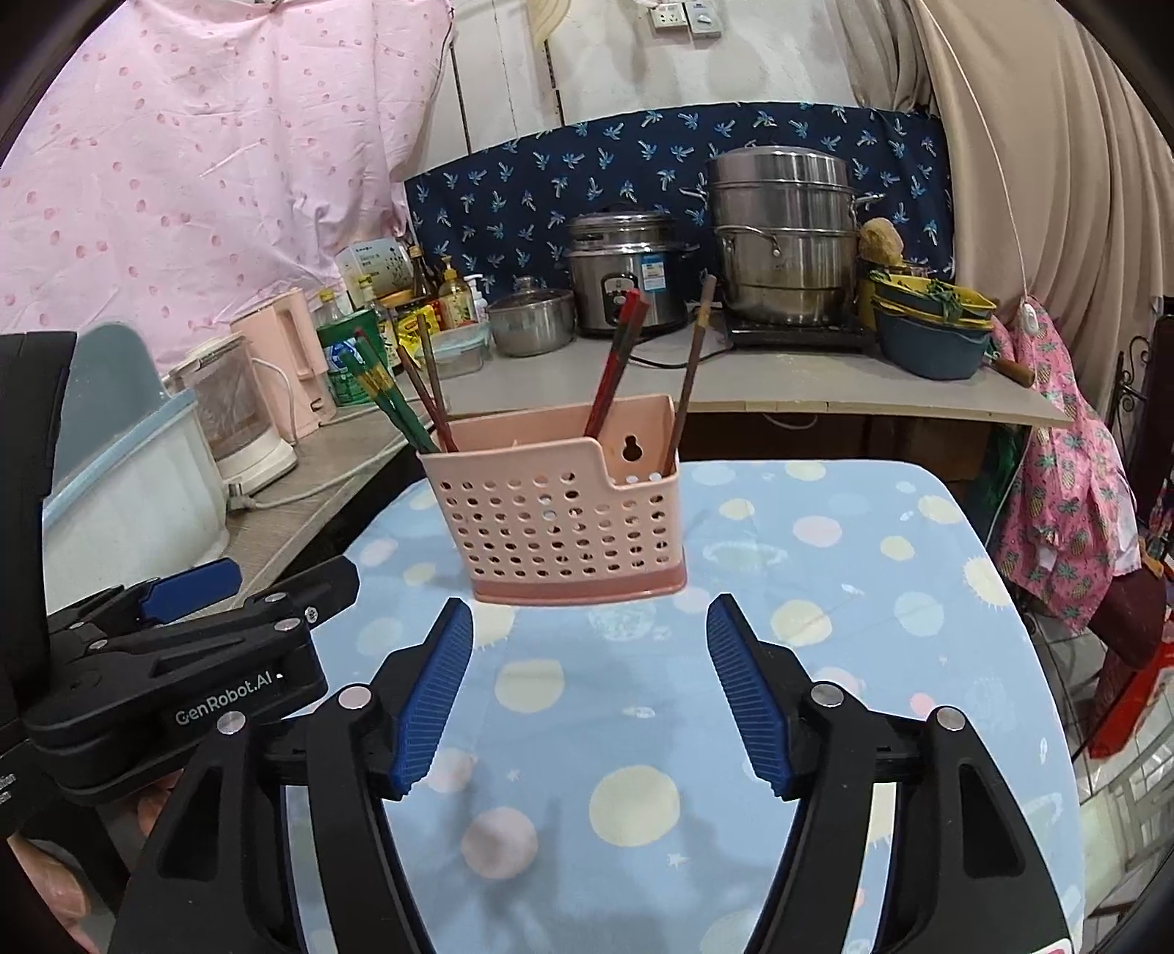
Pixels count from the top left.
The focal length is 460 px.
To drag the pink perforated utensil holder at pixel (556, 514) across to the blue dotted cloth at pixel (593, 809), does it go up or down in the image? down
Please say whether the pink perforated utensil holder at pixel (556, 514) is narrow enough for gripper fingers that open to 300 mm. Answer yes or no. Yes.
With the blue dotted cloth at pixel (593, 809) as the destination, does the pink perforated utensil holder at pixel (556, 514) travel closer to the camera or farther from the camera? closer
